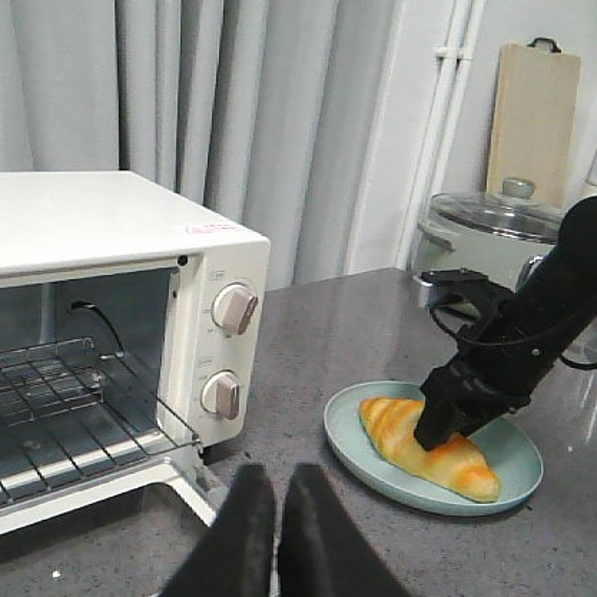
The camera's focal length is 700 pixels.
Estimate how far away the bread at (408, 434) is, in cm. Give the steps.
Actual span ~ 15.0 cm
Endpoints: (364, 399), (492, 501)
Apparent span = sqrt((492 - 364)**2 + (501 - 399)**2) = 164 px
Distance from the camera = focal length * actual span / apparent span = 700 * 15.0 / 164 = 64.0 cm
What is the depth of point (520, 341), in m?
0.54
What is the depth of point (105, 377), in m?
0.62
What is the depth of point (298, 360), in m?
0.80
